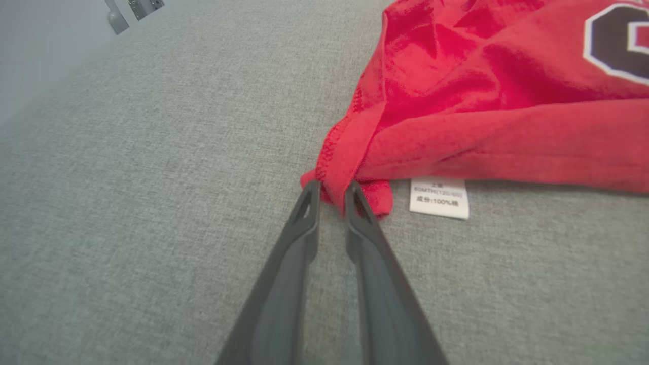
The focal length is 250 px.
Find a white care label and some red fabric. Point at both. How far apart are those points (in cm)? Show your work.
White care label: at (438, 193), depth ≈ 11.6 cm
Red fabric: at (485, 103), depth ≈ 11.8 cm
Difference in the image plane ≈ 5.0 cm
Depth difference = 11.8 - 11.6 = 0.2 cm
Distance = √(difference in the image plane² + depth difference²) = √(5.0² + 0.2²) = 5.0 cm
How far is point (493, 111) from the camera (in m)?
0.10
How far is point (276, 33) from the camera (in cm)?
21.1
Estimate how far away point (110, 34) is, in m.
0.56
